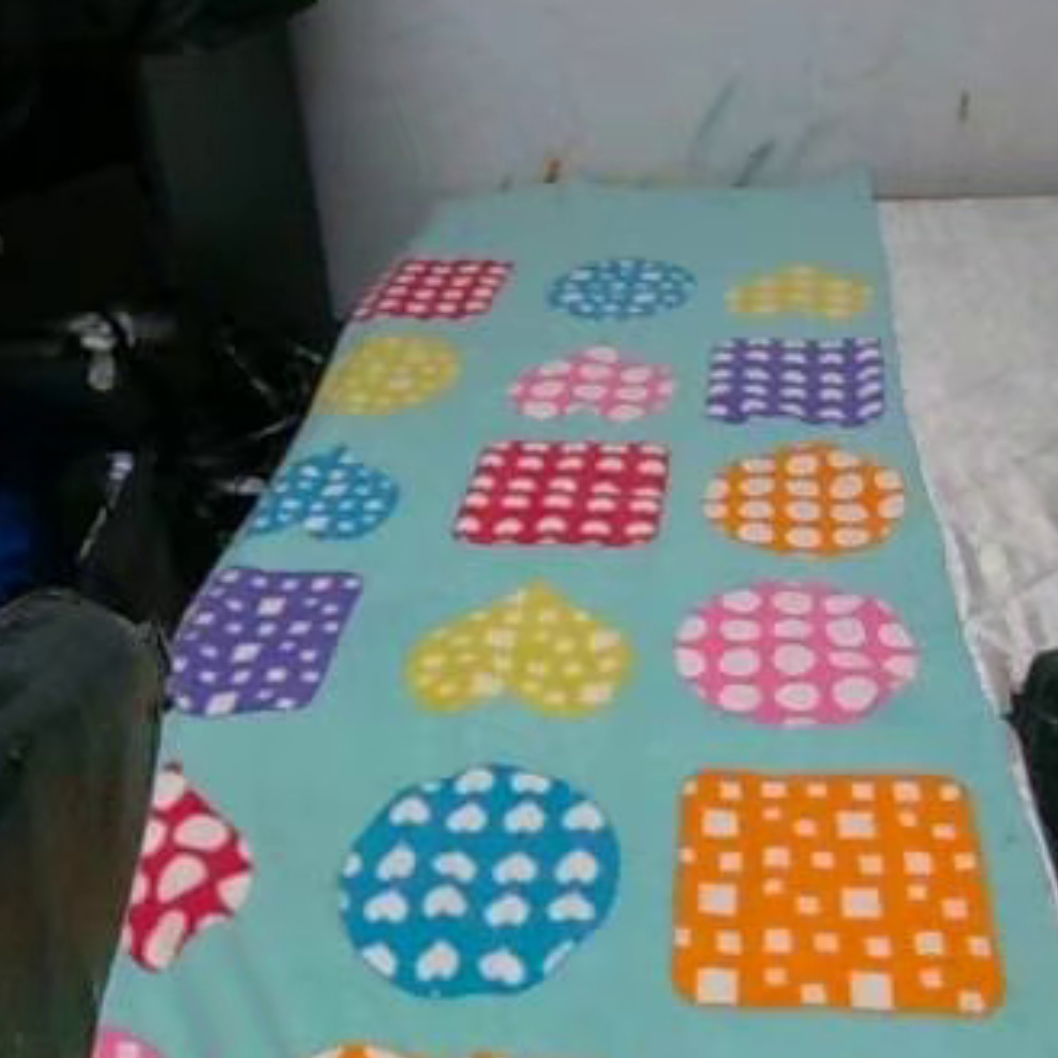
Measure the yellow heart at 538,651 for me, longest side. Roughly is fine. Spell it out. Twelve centimetres
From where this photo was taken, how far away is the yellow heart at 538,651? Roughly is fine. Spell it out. Seventy-three centimetres
